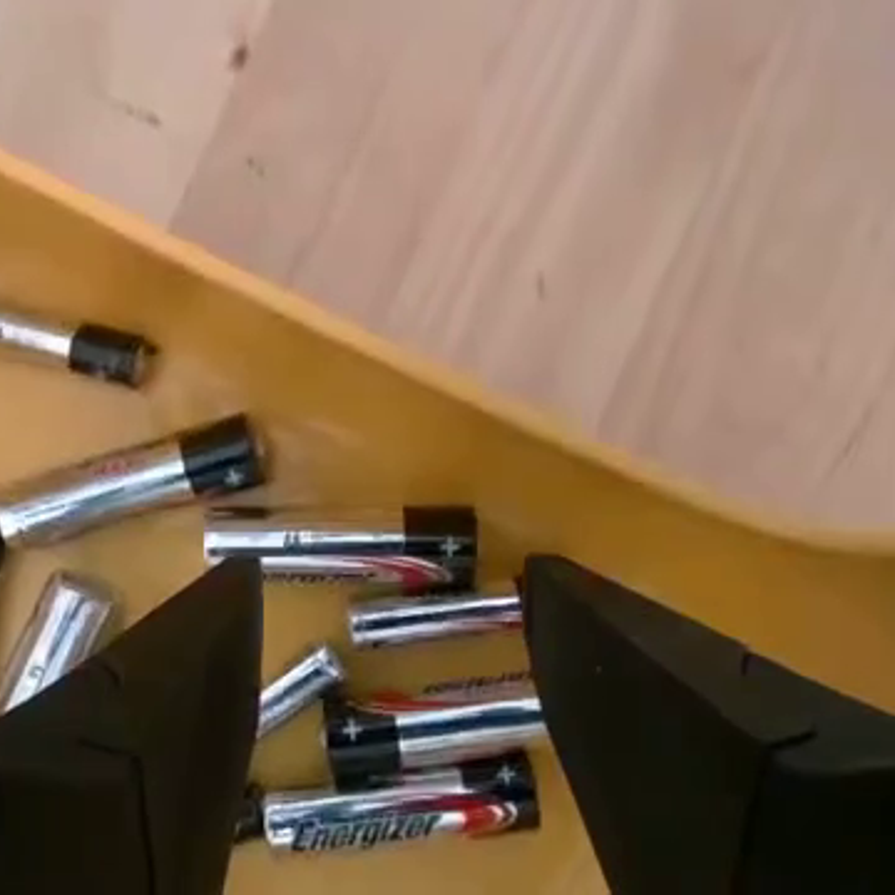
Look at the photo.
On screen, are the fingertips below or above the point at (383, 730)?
above
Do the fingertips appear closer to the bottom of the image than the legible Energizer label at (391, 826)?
no
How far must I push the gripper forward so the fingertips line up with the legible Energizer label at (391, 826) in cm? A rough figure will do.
2
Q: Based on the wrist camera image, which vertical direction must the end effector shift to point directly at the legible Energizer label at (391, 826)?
down
